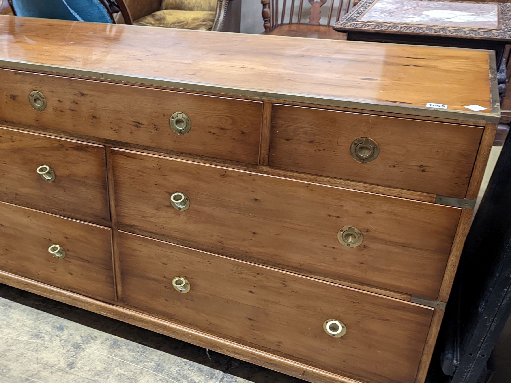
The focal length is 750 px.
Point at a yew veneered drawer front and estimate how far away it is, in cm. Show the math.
Position in the image: (287, 221)
Opposite edges: (115, 186), (448, 253)
Size in the image = √((448 - 115)² + (253 - 186)²) = 340 px
Real size ≈ 76.7 cm
Depth = focal length × real size / size in the image = 750 × 76.7 / 340 = 169.2 cm
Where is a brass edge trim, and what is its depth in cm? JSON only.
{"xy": [202, 85], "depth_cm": 162.2}
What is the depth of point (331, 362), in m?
1.80
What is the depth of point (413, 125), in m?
1.48
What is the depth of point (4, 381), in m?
1.94
